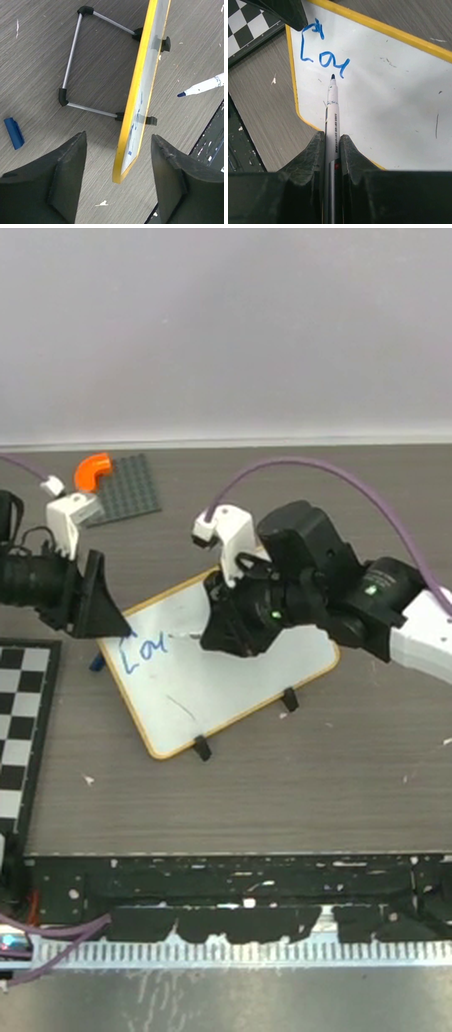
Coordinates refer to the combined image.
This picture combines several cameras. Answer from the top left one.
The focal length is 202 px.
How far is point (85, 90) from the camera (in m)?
0.314
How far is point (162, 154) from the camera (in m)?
0.100
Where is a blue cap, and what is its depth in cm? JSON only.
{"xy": [13, 133], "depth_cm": 26.0}
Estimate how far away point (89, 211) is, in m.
0.324
